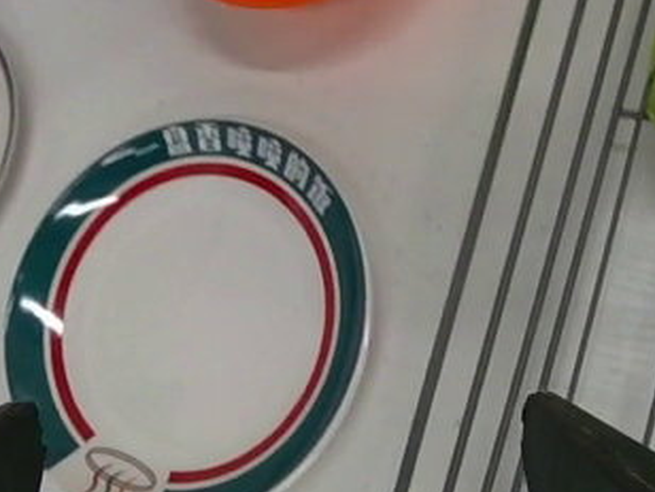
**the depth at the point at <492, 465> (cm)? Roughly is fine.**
approx. 34 cm

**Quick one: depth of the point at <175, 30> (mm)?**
approx. 470 mm

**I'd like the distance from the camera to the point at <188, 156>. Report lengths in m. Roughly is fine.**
approx. 0.42 m

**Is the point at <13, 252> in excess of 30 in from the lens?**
no

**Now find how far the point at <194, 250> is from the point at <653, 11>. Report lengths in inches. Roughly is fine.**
approx. 9 in

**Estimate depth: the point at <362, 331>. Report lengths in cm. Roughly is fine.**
approx. 37 cm

